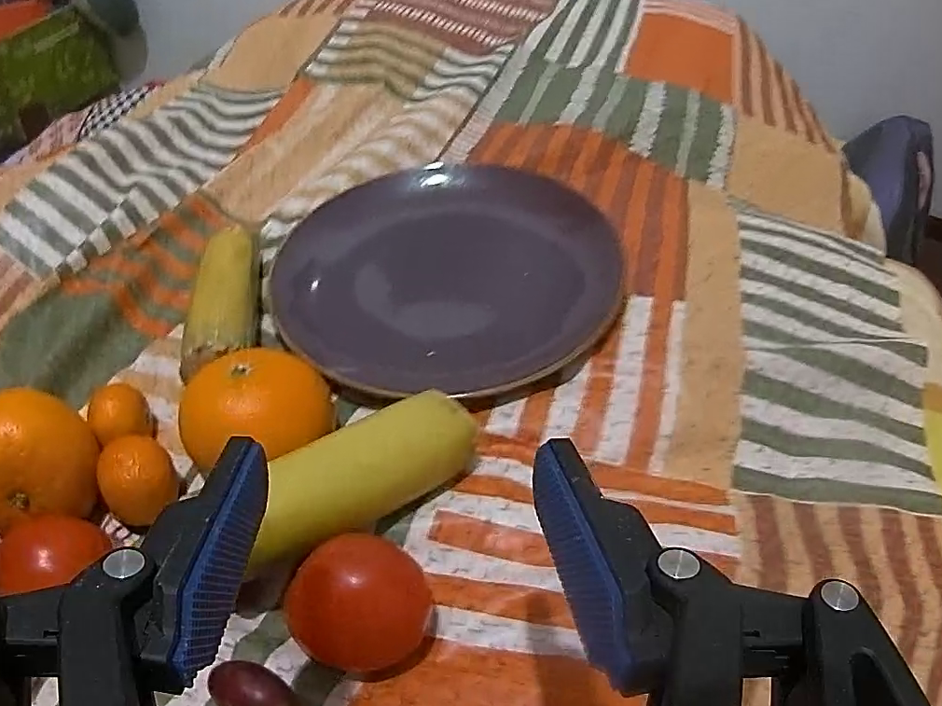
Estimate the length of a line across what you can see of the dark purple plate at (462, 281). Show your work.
True size ~ 19.0 cm
Edges: (271, 275), (622, 287)
Size in pixels = sqrt((622 - 271)**2 + (287 - 275)**2) = 351 px
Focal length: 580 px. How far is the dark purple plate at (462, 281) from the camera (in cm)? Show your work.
Distance from the camera = focal length * true size / size in pixels = 580 * 19.0 / 351 = 31.4 cm
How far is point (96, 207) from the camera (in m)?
0.398
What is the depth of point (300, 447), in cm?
21.1
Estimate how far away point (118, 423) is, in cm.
23.1
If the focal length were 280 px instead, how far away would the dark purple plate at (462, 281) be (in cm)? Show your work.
Distance from the camera = focal length * true size / size in pixels = 280 * 19.0 / 351 = 15.2 cm
